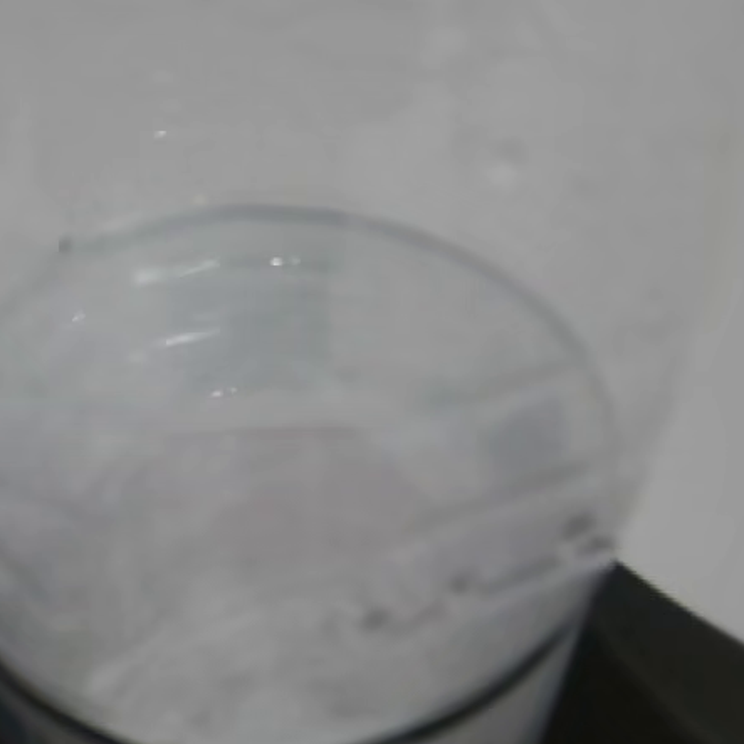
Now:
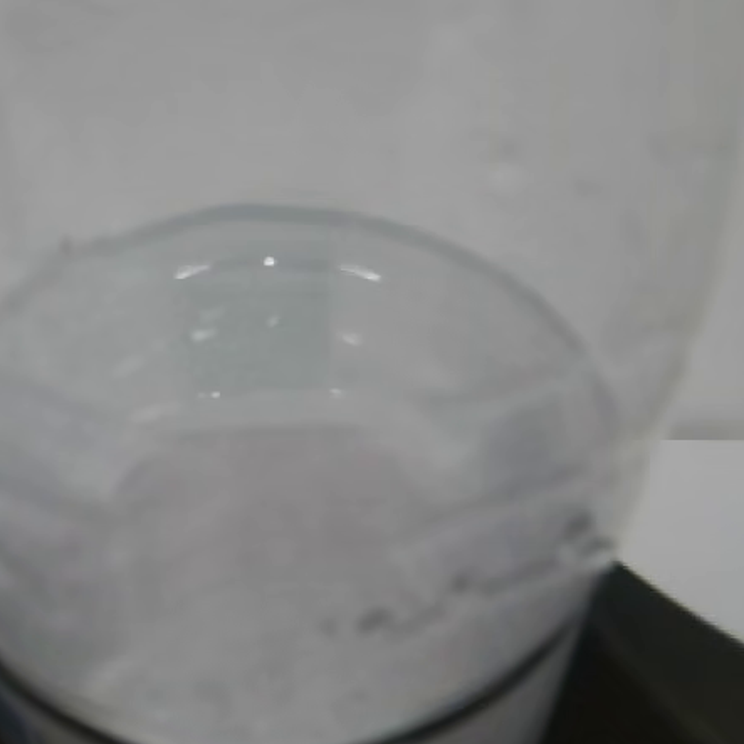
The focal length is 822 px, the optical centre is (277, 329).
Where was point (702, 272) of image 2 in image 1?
out of view
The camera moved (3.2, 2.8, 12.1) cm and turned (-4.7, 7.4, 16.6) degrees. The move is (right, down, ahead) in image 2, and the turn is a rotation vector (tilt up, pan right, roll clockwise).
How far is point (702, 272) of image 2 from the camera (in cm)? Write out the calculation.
In image 1: out of view, so can't triangulate
Depth ~ 34.5 cm
